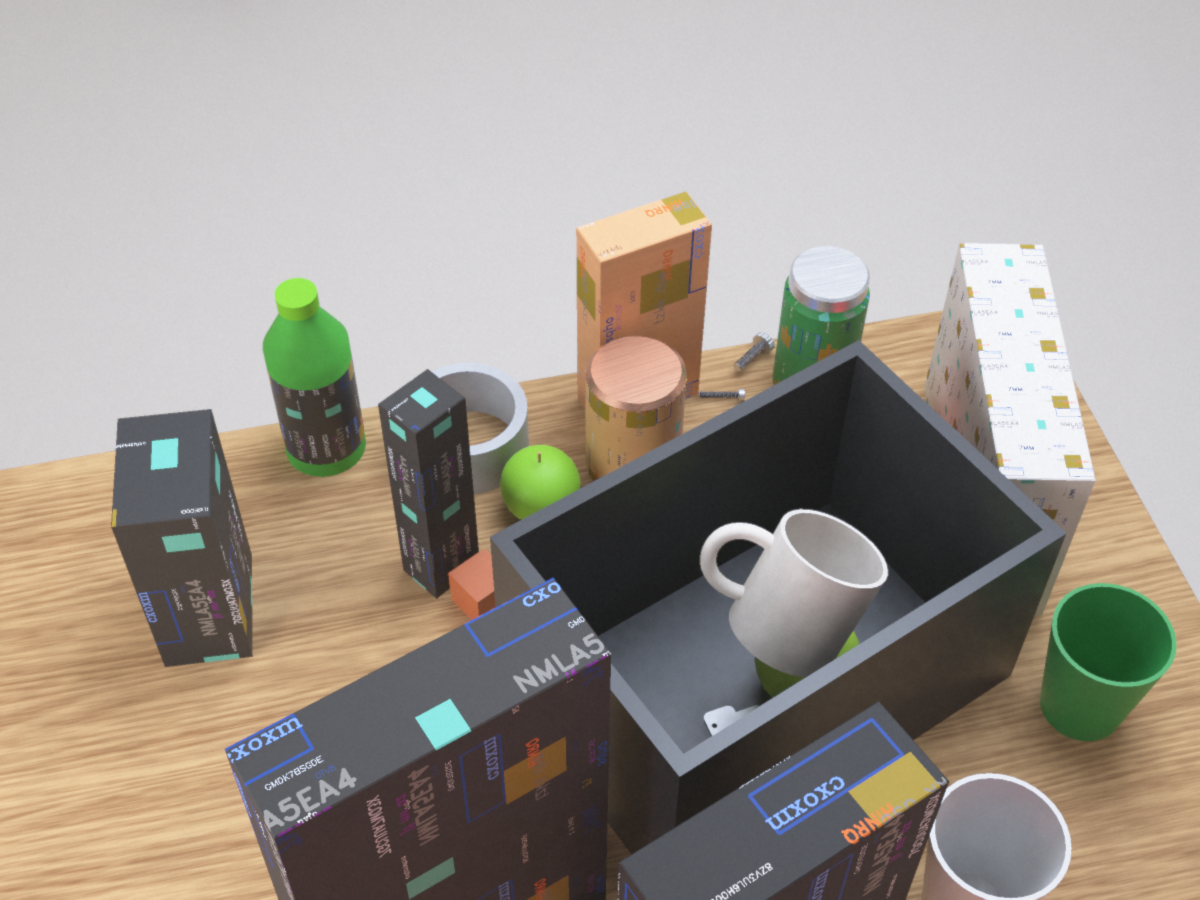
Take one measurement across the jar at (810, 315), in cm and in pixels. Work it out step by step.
Real size: about 6.3 cm
Edge pixels: (781, 312), (864, 323)
Size in pixels = sqrt((864 - 781)^2 + (323 - 312)^2) = 84 px
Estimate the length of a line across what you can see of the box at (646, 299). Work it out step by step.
Real size: about 9.8 cm
Edge pixels: (577, 300), (705, 299)
Size in pixels = sqrt((705 - 577)^2 + (300 - 299)^2) = 128 px
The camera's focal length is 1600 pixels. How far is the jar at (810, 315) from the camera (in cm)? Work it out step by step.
Depth = focal length * real size / size in pixels = 1600 * 6.3 / 84 = 120.0 cm
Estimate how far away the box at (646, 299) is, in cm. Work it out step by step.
Depth = focal length * real size / size in pixels = 1600 * 9.8 / 128 = 122.5 cm
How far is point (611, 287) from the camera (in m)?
1.15
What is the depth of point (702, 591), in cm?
117.4
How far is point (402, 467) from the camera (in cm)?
107.3
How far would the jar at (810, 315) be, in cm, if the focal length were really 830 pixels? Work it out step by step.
Depth = focal length * real size / size in pixels = 830 * 6.3 / 84 = 62.2 cm
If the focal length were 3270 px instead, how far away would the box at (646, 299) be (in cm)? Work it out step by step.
Depth = focal length * real size / size in pixels = 3270 * 9.8 / 128 = 250.4 cm
